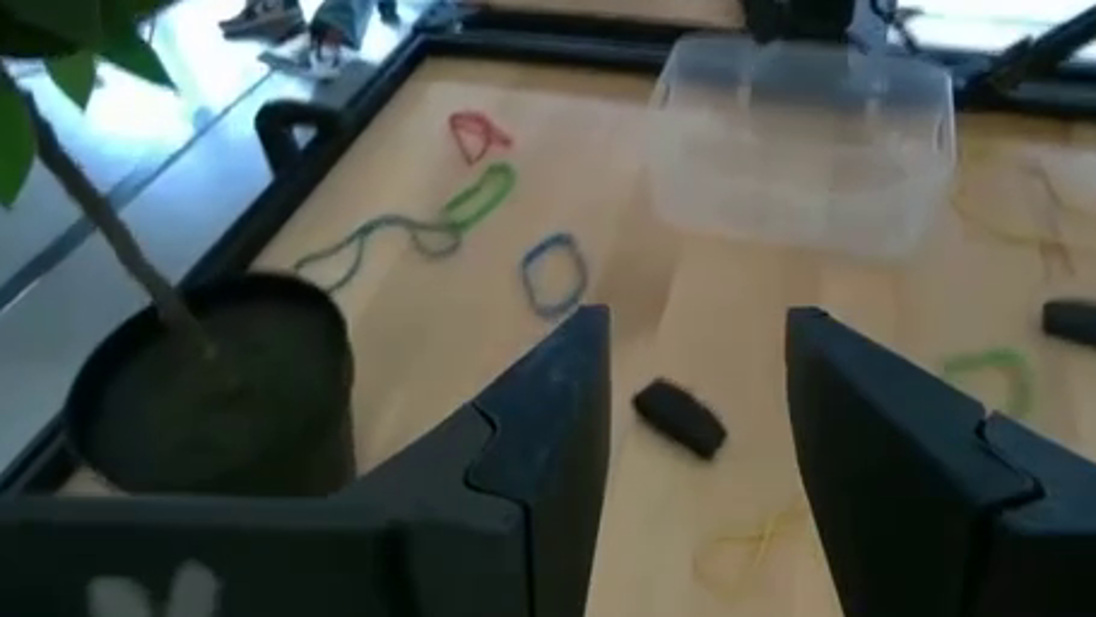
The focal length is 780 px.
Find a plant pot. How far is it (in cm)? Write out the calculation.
Position in the image: (225, 425)
Endpoints: (73, 384), (350, 384)
Apparent size = 350 - 73 = 277 px
Actual size ≈ 12.4 cm
Depth = focal length * actual size / apparent size = 780 * 12.4 / 277 = 34.9 cm
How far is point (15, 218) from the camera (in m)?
1.946
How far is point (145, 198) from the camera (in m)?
2.022
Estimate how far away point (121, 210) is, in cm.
198.5
